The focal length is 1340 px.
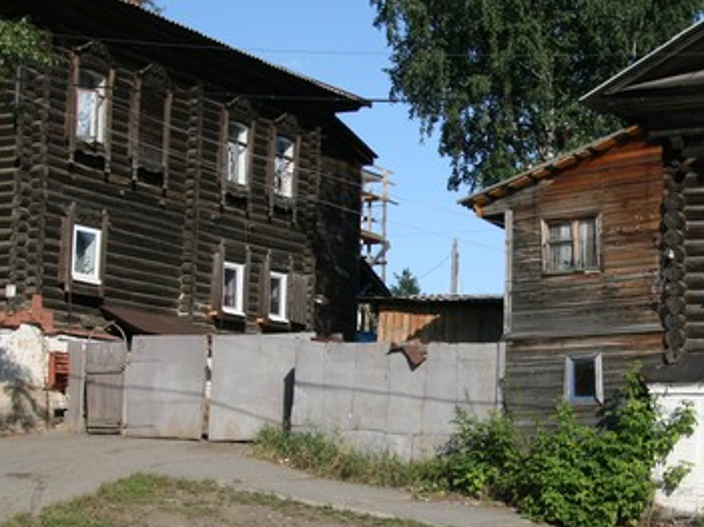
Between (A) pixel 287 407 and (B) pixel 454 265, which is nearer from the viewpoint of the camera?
(A) pixel 287 407

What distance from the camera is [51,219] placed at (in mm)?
30382

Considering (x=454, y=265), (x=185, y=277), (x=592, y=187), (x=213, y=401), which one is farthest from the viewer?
(x=454, y=265)

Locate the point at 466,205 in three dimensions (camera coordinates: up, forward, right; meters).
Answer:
(1.05, 24.03, 2.06)

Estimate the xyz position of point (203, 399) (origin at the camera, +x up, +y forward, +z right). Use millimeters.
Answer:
(-2730, 27129, -2945)

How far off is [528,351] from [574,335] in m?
0.98

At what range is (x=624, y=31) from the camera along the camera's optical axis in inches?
1349

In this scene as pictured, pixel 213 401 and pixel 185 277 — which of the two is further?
pixel 185 277

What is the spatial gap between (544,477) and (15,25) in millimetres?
10970

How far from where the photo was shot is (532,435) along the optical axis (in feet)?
72.8

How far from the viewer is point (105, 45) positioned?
31.8 m

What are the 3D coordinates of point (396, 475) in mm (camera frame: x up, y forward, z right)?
(-3621, 22800, 759)

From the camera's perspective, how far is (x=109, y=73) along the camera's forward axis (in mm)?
32023

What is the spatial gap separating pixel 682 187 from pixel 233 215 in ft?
55.1

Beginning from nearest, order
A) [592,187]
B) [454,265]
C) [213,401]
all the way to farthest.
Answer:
[592,187] → [213,401] → [454,265]

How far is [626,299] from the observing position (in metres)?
21.6

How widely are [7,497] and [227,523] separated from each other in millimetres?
3709

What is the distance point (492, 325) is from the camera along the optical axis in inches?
1176

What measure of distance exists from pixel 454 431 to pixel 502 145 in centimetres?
1390

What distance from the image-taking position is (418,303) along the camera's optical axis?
31.1m

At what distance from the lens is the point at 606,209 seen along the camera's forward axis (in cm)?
2210

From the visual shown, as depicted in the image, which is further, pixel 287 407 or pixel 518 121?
pixel 518 121

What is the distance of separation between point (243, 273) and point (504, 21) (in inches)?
377
